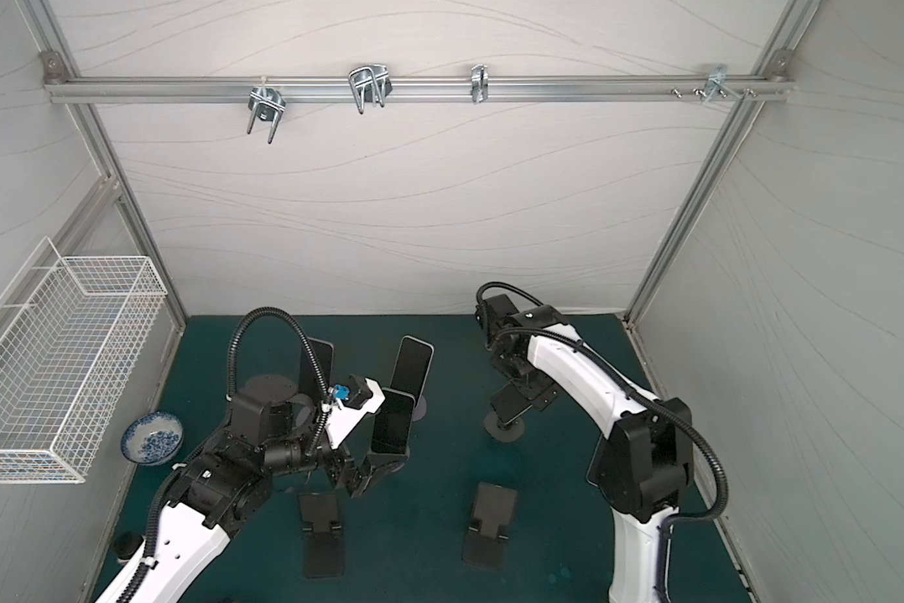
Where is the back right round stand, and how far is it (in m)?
(509, 432), 1.031 m
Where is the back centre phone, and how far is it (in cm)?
(414, 358), 97.2 cm
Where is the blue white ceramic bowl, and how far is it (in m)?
(162, 434), 0.998 m
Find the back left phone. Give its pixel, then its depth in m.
(314, 366), 0.552 m
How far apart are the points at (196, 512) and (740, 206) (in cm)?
106.3
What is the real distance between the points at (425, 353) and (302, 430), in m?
0.417
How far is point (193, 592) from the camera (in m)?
0.476
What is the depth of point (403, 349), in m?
0.980
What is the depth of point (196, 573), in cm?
47.4
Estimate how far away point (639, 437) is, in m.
0.527
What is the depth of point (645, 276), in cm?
118.1
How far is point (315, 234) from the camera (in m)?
1.073
